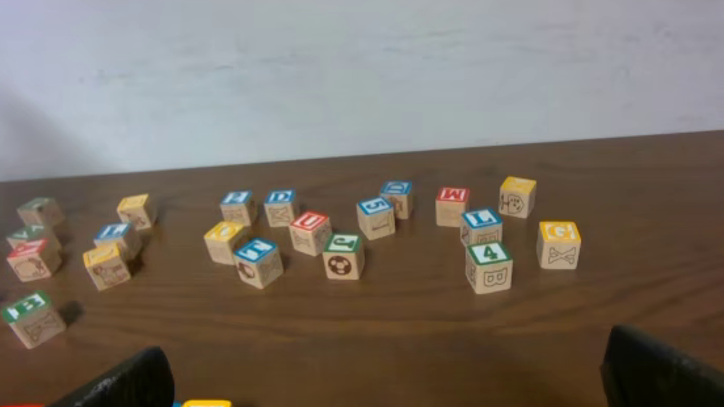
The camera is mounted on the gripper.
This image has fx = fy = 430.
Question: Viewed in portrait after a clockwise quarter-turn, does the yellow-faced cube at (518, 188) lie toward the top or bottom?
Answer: bottom

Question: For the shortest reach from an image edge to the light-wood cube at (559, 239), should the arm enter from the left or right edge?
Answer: right

